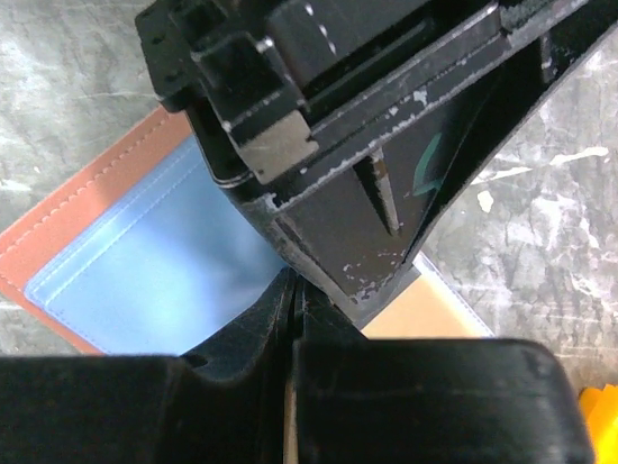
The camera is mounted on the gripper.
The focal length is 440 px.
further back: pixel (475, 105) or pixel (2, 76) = pixel (2, 76)
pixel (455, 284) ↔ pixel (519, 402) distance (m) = 0.156
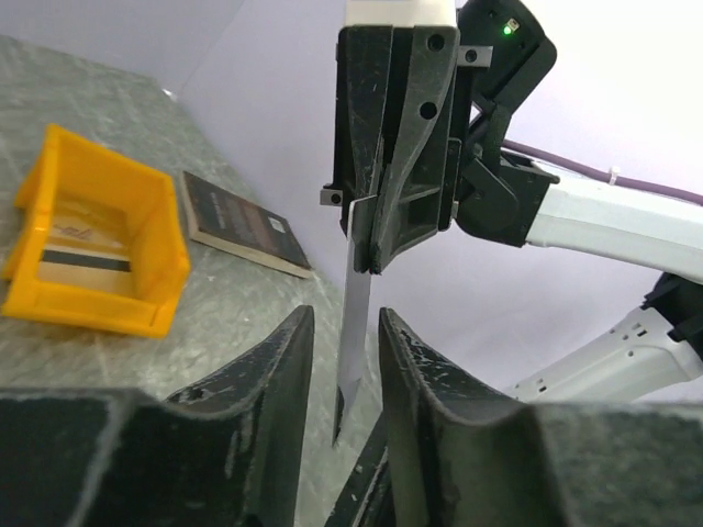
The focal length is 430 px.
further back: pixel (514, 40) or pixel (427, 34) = pixel (514, 40)
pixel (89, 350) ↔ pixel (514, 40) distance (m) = 0.390
